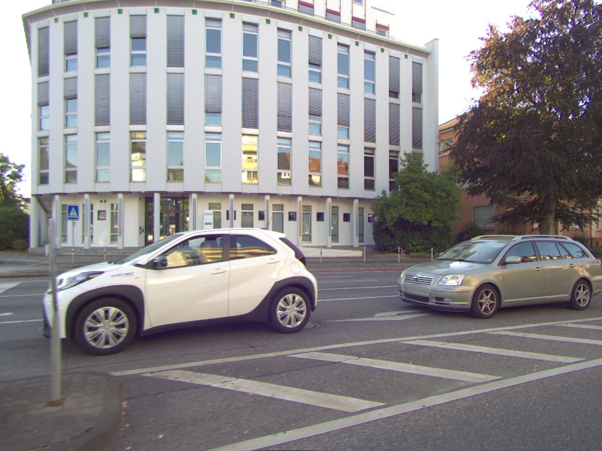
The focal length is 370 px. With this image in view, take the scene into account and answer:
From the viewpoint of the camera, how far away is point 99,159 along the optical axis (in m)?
28.4

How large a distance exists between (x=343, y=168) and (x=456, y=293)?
1091 inches

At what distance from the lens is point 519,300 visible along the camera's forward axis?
7.30m

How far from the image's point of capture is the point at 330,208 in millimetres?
29042

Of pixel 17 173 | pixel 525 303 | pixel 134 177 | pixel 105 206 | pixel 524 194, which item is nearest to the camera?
pixel 525 303

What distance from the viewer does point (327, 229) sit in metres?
27.1

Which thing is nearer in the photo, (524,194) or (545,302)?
(545,302)

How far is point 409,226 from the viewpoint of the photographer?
26.1 metres

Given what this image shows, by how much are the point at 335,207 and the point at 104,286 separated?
25505 millimetres

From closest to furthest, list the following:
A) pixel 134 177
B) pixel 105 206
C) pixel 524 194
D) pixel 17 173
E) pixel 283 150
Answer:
pixel 134 177 < pixel 105 206 < pixel 283 150 < pixel 524 194 < pixel 17 173

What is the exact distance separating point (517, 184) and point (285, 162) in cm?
1779

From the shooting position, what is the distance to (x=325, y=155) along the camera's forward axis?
2698 cm

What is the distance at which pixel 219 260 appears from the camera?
5.02 metres

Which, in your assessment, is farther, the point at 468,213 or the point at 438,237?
the point at 468,213

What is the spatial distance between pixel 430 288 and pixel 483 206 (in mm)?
29364

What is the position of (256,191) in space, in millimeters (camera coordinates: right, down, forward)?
(-2978, -2191, 24666)

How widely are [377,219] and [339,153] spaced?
266 inches

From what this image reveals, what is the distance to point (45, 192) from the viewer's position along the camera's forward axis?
2515cm

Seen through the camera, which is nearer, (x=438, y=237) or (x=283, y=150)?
(x=438, y=237)

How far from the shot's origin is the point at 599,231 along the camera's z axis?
107ft

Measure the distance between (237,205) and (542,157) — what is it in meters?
19.2

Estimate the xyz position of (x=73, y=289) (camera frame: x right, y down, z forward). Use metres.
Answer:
(-2.61, 0.71, 4.16)

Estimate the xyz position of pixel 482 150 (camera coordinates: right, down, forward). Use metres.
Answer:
(11.80, -4.70, 24.59)
